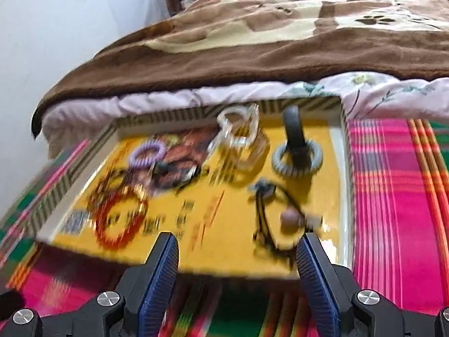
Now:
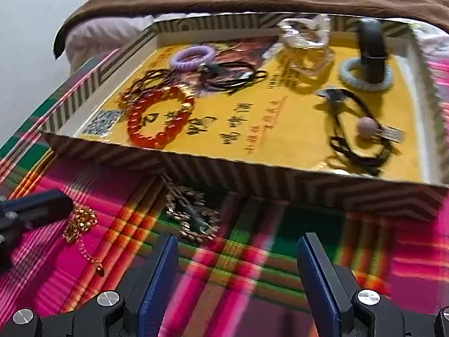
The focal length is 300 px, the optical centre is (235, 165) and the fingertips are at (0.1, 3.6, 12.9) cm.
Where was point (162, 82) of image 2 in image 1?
[122, 182]
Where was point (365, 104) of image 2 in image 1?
[290, 193]
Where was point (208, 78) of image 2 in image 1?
[160, 176]
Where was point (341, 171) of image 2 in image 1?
[264, 263]
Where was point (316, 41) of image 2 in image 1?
[247, 135]
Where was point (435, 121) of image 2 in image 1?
[353, 202]
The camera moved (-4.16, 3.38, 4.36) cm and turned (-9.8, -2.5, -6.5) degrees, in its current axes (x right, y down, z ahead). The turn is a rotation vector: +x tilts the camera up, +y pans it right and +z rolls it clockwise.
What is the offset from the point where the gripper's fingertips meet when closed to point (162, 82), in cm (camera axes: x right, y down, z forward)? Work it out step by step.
In image 1: (122, 182)
Lens distortion: too large to triangulate
Estimated depth ≈ 29.4 cm
Right of the camera ≈ -7.5 cm
Down from the camera ≈ -8.5 cm
Offset = (right, down, depth) - fingertips = (-7.5, -8.5, 29.4) - (0.1, 3.6, 12.9) = (-7.6, -12.1, 16.5) cm
If I closed now, would that point be between the fingertips? no
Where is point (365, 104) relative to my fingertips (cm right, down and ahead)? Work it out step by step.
In image 1: (290, 193)
Lens distortion: too large to triangulate
Estimated depth ≈ 21.2 cm
Right of the camera ≈ 10.0 cm
Down from the camera ≈ -4.7 cm
Offset = (right, down, depth) - fingertips = (10.0, -4.7, 21.2) - (0.1, 3.6, 12.9) = (9.9, -8.3, 8.3) cm
If I closed now, would that point be between the fingertips? no
